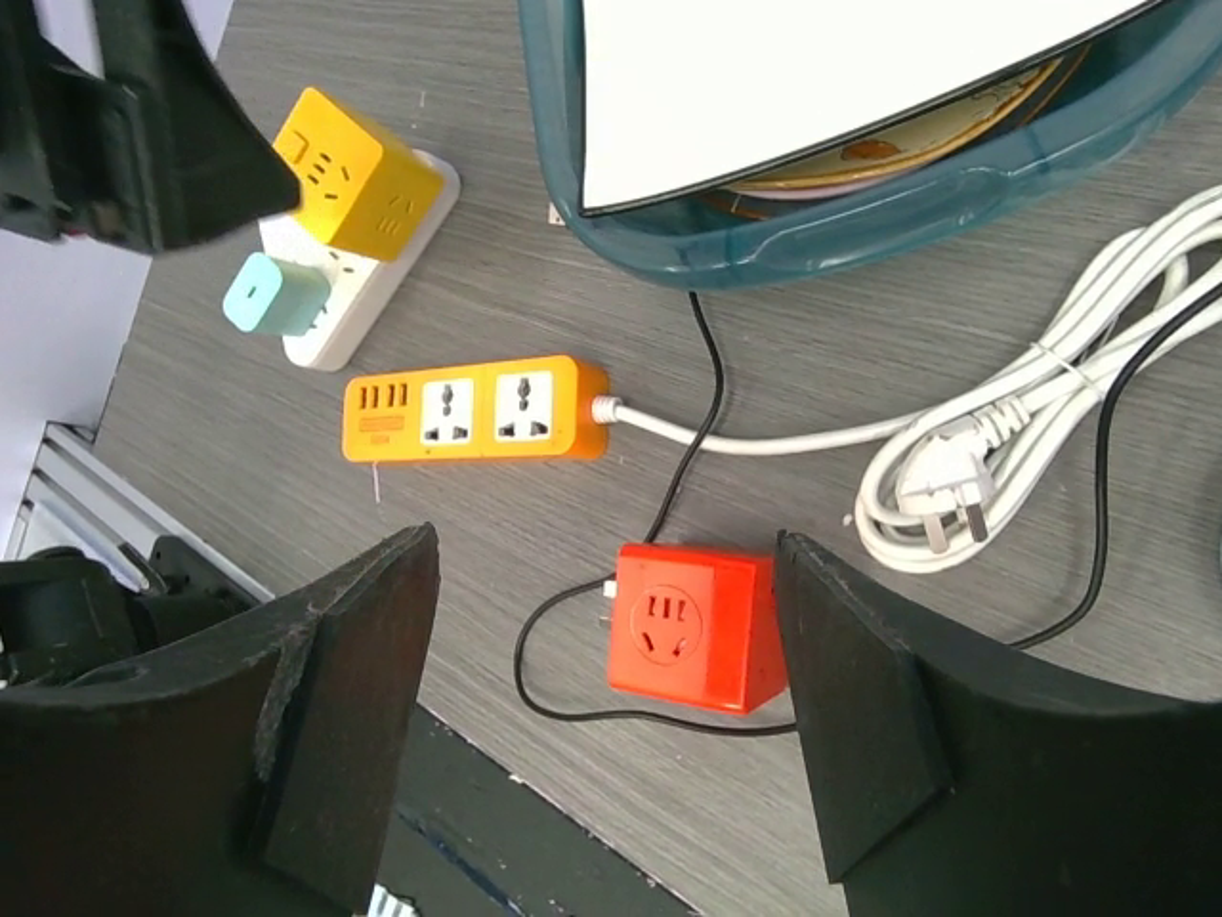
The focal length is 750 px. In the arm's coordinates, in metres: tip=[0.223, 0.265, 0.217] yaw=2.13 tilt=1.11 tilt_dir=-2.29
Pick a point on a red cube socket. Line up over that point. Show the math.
Red cube socket: pixel (697, 627)
Where the gripper would land: (837, 564)
Error right in the image: about -0.041 m
Error up in the image: about -0.025 m
Image right, in the arm's axes = (cos(yaw), sin(yaw)) = (cos(2.13), sin(2.13)) = (-0.531, 0.848)
Image up, in the arm's axes = (-sin(yaw), cos(yaw)) = (-0.848, -0.531)
Move = error right * image right + error up * image up = -0.041 * (-0.531, 0.848) + (-0.025) * (-0.848, -0.531) = (0.043, -0.021) m
New position = tip + move = (0.223, 0.265) + (0.043, -0.021) = (0.266, 0.244) m
Length of the move = sqrt(0.043^2 + (-0.021)^2) = 0.048 m
Lined up to begin with (within 0.02 m)? 0.048 >= 0.02, so no
